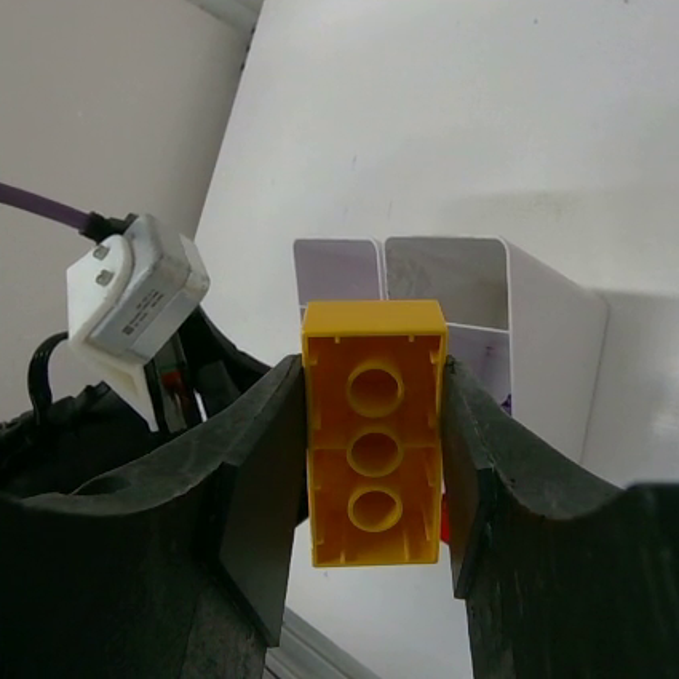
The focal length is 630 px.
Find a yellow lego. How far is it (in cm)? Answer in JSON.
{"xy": [373, 352], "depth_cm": 13.6}
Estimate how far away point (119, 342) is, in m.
0.223
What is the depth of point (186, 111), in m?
0.905
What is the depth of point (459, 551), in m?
0.102
